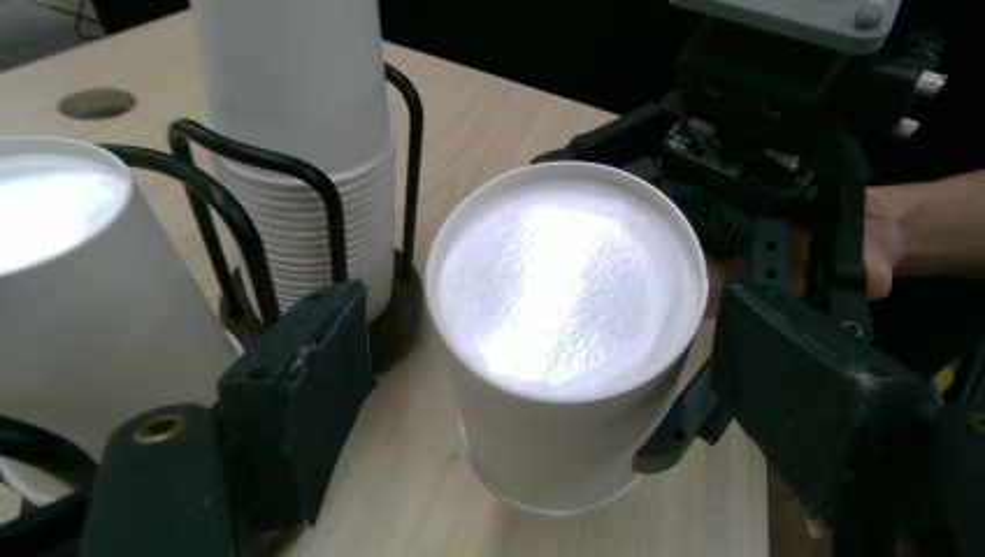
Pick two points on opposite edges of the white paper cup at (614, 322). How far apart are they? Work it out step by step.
Physical size ~ 4.8 cm
Edge pixels: (454, 366), (705, 298)
Apparent size = sqrt((705 - 454)**2 + (366 - 298)**2) = 260 px
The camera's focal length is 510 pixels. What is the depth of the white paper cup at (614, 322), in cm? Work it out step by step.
Depth = focal length * physical size / apparent size = 510 * 4.8 / 260 = 9.4 cm
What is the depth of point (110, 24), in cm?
126.8
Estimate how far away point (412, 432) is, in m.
0.243
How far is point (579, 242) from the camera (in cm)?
10.3
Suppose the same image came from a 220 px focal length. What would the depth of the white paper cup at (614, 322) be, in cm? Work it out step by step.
Depth = focal length * physical size / apparent size = 220 * 4.8 / 260 = 4.1 cm
